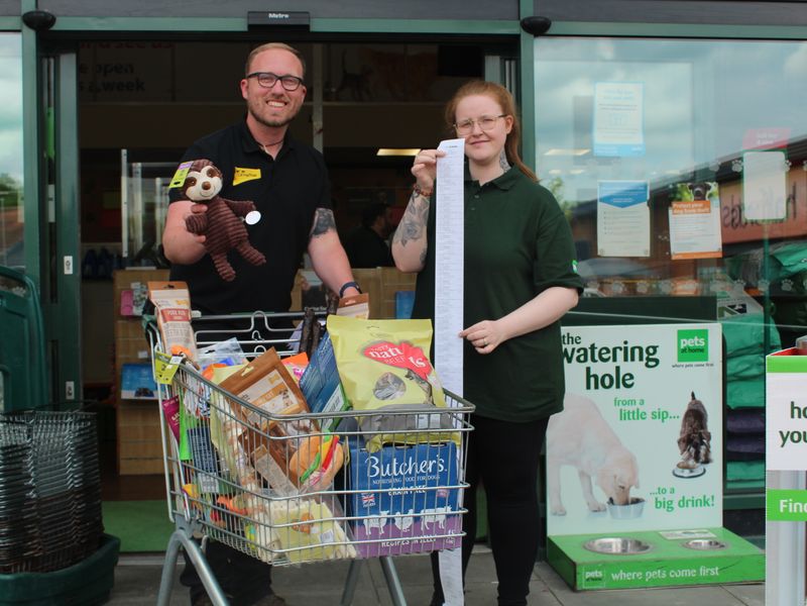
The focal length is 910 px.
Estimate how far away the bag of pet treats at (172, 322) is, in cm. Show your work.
Edges: (167, 281), (176, 355)
Physical span ≈ 20.6 cm
Apparent span = sqrt((176 - 167)^2 + (355 - 281)^2) = 75 px
Distance = focal length * physical span / apparent span = 910 * 20.6 / 75 = 249.9 cm
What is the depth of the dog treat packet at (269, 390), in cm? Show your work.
Edges: (267, 350), (304, 414)
Physical span ≈ 18.1 cm
Apparent span = sqrt((304 - 267)^2 + (414 - 350)^2) = 74 px
Distance = focal length * physical span / apparent span = 910 * 18.1 / 74 = 222.6 cm
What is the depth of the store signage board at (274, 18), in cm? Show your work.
Edges: (247, 19), (310, 19)
Physical span ≈ 28.0 cm
Apparent span = 310 - 247 = 63 px
Distance = focal length * physical span / apparent span = 910 * 28.0 / 63 = 404.4 cm
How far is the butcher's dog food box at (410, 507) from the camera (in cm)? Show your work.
Edges: (344, 500), (461, 500)
Physical span ≈ 27.7 cm
Apparent span = 461 - 344 = 117 px
Distance = focal length * physical span / apparent span = 910 * 27.7 / 117 = 215.4 cm
